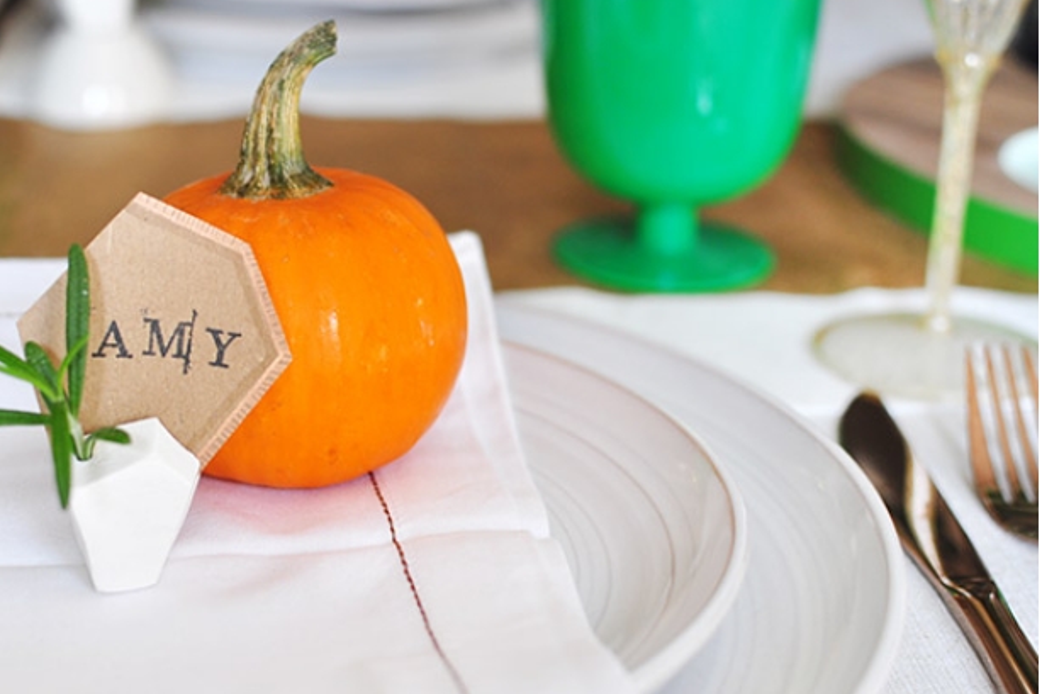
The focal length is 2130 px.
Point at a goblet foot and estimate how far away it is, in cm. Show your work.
Location: (905, 353)
Edge pixels: (815, 352), (1032, 340)
Size in pixels = √((1032 − 815)² + (352 − 340)²) = 217 px
True size ≈ 6.1 cm
Depth = focal length × true size / size in pixels = 2130 × 6.1 / 217 = 59.9 cm
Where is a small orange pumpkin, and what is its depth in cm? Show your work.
Location: (333, 297)
Edge pixels: (292, 46), (364, 470)
Size in pixels = √((364 − 292)² + (470 − 46)²) = 430 px
True size ≈ 9.1 cm
Depth = focal length × true size / size in pixels = 2130 × 9.1 / 430 = 45.1 cm
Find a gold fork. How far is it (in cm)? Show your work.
Location: (1003, 433)
Edge pixels: (995, 345), (1015, 533)
Size in pixels = √((1015 − 995)² + (533 − 345)²) = 189 px
True size ≈ 4.7 cm
Depth = focal length × true size / size in pixels = 2130 × 4.7 / 189 = 53.0 cm
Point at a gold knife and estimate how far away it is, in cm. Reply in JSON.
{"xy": [944, 555], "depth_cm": 46.4}
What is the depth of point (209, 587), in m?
0.416
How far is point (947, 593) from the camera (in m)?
0.454
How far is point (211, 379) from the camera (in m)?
0.439
